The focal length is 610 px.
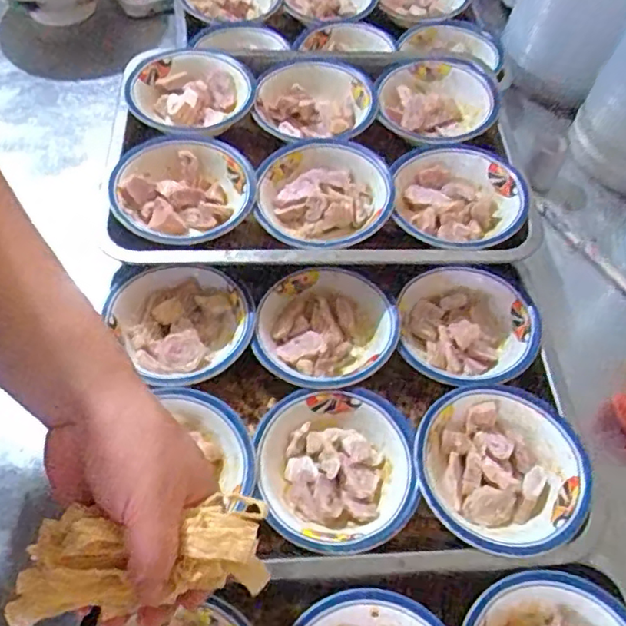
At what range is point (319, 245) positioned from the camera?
51.8 centimetres

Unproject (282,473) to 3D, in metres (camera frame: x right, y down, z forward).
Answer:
(-0.024, 0.127, 0.480)

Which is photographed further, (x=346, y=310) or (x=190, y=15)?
(x=190, y=15)

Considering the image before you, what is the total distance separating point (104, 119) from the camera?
0.69 metres

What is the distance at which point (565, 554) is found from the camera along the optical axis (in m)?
0.42

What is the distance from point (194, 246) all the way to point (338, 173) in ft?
0.51

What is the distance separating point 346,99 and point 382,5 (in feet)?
0.81

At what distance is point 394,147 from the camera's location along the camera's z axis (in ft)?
1.93

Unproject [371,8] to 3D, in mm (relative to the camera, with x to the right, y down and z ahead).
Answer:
(71, -372, 742)

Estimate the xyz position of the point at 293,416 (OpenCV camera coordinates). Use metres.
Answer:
(-0.015, 0.083, 0.487)

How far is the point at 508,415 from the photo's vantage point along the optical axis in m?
0.49

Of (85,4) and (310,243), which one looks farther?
(85,4)

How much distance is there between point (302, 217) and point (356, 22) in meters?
0.32

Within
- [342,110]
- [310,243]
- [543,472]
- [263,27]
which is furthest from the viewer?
[263,27]

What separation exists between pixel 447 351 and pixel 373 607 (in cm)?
21.8

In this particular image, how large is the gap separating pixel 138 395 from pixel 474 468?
0.867 feet

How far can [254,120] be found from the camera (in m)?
0.62

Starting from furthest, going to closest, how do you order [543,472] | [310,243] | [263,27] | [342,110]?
[263,27]
[342,110]
[310,243]
[543,472]

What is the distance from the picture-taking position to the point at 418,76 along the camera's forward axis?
0.66 meters

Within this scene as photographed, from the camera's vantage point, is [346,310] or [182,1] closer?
[346,310]

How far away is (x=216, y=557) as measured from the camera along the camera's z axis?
1.097 ft

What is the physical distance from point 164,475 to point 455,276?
0.34 meters

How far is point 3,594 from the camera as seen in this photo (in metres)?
0.44
